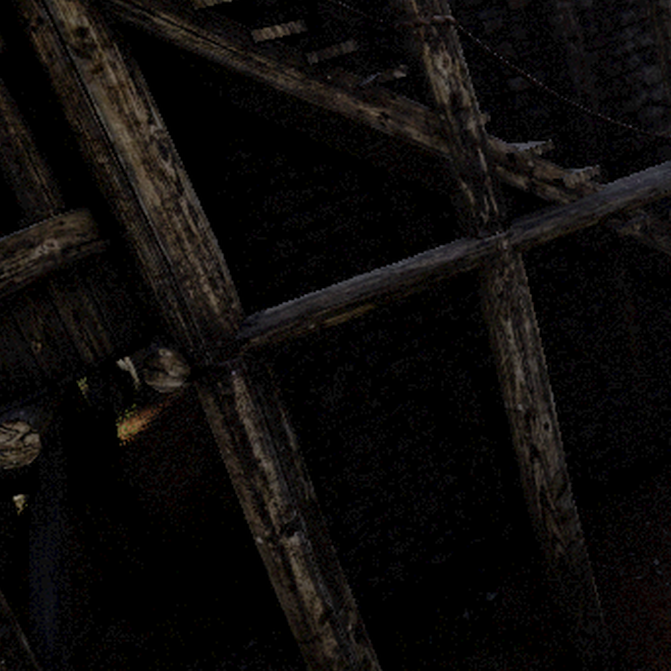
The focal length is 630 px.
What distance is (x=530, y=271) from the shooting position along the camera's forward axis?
7.54 meters

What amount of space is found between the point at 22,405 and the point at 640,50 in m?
7.53

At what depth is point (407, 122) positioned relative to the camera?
15.4ft

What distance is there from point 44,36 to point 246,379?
8.14ft

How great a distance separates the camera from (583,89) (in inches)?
278

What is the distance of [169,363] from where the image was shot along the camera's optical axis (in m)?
4.56

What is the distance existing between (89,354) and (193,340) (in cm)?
74

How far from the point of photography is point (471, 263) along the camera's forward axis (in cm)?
497

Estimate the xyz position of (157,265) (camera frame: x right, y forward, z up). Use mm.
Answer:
(-1150, 4509, 472)

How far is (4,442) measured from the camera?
435cm

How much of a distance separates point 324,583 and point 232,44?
416 cm

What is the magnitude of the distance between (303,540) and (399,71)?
367 centimetres

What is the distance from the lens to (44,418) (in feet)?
15.0

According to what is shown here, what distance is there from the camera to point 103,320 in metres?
4.77

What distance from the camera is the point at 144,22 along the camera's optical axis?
14.0 feet

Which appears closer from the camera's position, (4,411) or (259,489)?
(4,411)

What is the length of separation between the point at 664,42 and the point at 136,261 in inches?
184

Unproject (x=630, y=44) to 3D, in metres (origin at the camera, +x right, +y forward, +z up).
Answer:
(3.65, 7.18, 3.60)

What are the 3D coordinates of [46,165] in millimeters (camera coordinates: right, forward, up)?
(-1817, 4440, 1102)

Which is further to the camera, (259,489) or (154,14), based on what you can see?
(259,489)
